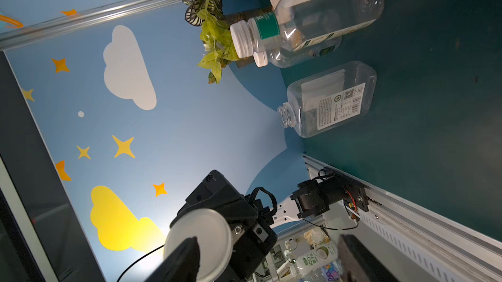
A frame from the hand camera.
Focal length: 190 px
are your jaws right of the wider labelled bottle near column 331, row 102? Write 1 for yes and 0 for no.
0
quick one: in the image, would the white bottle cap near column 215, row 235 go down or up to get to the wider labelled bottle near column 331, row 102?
up
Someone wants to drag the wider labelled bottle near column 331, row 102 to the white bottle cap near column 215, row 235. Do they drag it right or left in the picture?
left
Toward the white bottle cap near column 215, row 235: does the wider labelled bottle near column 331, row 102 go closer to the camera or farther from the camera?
closer
